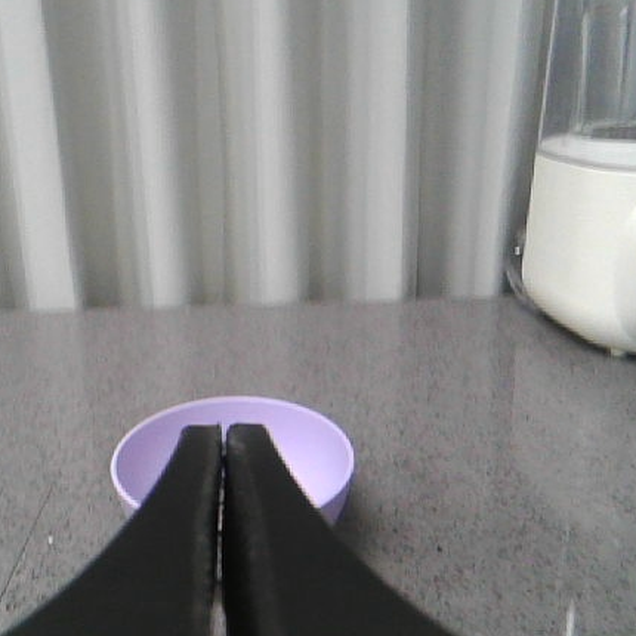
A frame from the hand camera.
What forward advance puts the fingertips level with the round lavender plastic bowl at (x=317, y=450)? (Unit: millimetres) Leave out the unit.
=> 275
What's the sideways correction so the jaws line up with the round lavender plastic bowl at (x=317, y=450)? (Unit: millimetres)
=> 56 right
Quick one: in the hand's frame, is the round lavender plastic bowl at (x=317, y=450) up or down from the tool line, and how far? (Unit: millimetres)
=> 174 down
